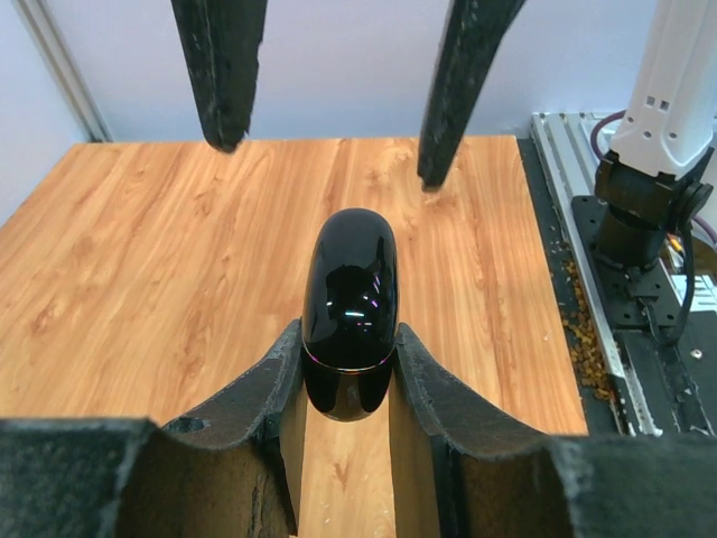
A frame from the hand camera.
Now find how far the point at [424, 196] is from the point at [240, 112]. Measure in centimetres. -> 54.6 centimetres
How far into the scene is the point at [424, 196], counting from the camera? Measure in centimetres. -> 63.2 centimetres
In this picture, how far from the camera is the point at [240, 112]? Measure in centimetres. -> 10.1 centimetres
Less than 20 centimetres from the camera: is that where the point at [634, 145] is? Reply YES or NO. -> NO
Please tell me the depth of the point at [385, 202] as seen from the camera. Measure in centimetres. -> 63.0 centimetres
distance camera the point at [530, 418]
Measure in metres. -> 0.414 metres
